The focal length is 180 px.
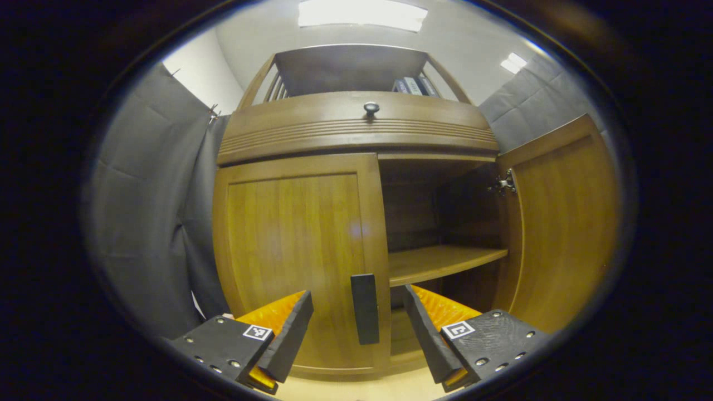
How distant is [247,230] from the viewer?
0.250 metres

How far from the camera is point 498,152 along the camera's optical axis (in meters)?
0.299

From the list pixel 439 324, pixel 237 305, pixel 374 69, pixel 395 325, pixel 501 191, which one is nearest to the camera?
pixel 439 324

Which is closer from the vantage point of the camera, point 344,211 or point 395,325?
point 344,211

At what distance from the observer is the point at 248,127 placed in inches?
11.08

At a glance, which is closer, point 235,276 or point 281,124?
point 235,276

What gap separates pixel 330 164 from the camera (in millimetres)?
273

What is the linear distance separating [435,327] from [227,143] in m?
0.424

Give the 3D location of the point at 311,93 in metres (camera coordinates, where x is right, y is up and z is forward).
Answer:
(-0.220, 0.619, 0.713)

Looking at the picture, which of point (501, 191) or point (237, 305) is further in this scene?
point (501, 191)

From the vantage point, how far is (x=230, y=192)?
0.255 metres

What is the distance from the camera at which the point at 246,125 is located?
283mm

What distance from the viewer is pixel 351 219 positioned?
0.878 feet

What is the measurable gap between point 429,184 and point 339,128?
44.3 cm

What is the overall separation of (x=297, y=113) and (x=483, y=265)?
603 mm

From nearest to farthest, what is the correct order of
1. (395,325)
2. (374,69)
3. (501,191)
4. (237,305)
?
(237,305) < (501,191) < (395,325) < (374,69)

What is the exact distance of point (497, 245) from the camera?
0.314 m

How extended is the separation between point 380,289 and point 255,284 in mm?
210

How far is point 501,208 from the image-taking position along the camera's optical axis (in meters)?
0.305

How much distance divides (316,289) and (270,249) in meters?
0.103

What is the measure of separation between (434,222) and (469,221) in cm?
18.1

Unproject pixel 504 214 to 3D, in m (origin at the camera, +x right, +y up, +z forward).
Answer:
(0.333, -0.027, 0.295)

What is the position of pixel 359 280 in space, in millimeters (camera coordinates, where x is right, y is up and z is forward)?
(6, -124, 231)
